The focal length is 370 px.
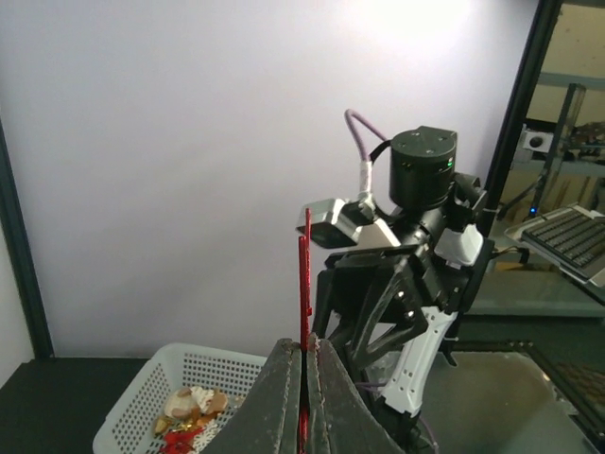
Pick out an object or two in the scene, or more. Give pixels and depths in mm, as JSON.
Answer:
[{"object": "star", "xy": [304, 284], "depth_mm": 104}]

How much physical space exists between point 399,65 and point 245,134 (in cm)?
33.3

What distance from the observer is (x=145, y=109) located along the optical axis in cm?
71.5

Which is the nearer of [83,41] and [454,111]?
[83,41]

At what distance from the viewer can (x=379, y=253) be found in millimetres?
318

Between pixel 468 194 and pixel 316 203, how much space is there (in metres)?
0.179

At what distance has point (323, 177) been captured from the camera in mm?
804

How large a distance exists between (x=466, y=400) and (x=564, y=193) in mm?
2323

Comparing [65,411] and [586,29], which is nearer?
[65,411]

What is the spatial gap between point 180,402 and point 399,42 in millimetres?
840

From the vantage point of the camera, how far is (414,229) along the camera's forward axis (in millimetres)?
351

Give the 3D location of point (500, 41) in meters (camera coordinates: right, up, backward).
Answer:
(0.384, 0.368, -0.718)

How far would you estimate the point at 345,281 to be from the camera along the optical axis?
1.091 ft

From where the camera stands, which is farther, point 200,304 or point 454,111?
point 200,304

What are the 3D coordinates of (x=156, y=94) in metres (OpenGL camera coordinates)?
(-0.283, 0.259, -0.706)

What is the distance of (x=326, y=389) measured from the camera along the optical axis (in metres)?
0.066

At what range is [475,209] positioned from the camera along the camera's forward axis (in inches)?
15.12

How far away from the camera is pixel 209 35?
675mm
